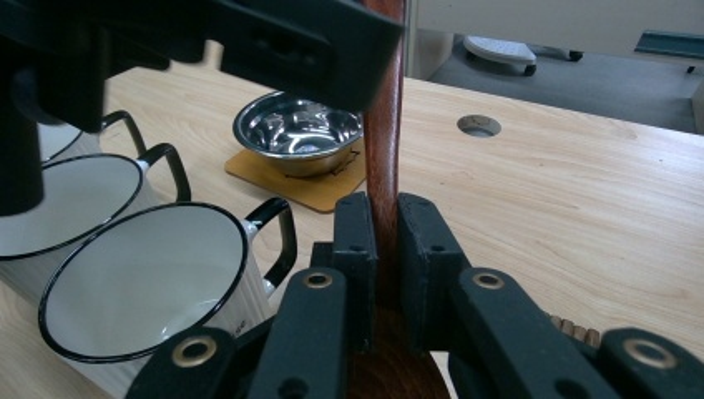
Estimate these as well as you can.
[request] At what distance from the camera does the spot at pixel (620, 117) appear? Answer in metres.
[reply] 1.511 metres
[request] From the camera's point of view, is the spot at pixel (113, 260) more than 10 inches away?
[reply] No
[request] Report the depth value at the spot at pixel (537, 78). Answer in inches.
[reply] 70.5 inches
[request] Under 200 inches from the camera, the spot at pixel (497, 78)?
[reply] Yes
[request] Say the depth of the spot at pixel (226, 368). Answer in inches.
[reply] 2.1 inches
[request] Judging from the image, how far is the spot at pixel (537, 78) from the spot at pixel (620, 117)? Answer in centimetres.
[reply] 43.1 centimetres
